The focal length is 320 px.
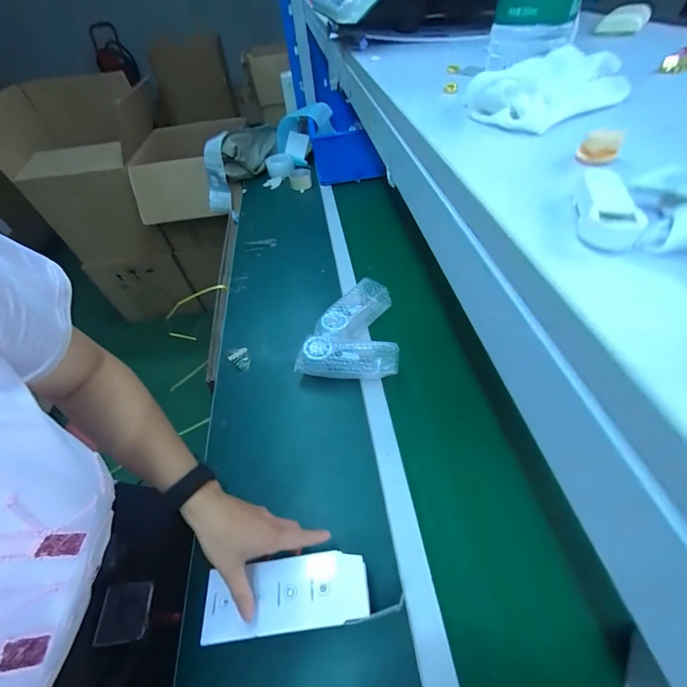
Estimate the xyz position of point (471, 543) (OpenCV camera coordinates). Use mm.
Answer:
(210, 328, 525)

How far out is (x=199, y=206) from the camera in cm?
128.6

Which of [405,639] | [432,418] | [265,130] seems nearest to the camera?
[405,639]

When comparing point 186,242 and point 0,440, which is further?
point 186,242

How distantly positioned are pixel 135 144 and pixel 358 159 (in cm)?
87.2

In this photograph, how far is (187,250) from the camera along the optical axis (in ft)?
4.821

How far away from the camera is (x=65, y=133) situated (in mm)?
1304

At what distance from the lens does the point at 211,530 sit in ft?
1.203

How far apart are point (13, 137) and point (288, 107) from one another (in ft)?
3.744

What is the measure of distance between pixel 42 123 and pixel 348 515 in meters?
1.860

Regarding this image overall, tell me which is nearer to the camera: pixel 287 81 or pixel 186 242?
pixel 287 81

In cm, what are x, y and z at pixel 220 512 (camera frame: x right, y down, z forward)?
(-14.5, 20.1, 37.9)

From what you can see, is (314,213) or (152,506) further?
(314,213)

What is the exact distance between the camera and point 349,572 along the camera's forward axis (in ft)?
1.291

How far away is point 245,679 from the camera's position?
0.431 meters

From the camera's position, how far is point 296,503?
1.857ft

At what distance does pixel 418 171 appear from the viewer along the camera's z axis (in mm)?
224

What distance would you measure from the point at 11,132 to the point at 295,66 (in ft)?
3.941

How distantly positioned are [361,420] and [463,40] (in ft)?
1.897

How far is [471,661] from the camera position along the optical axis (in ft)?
1.474

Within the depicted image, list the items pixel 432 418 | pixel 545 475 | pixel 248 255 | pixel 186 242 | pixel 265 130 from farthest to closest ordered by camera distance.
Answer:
pixel 186 242 > pixel 265 130 > pixel 248 255 > pixel 432 418 > pixel 545 475

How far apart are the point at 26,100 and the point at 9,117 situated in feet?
0.366

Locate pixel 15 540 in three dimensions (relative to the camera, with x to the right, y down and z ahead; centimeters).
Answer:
(-18.4, 11.0, 17.9)
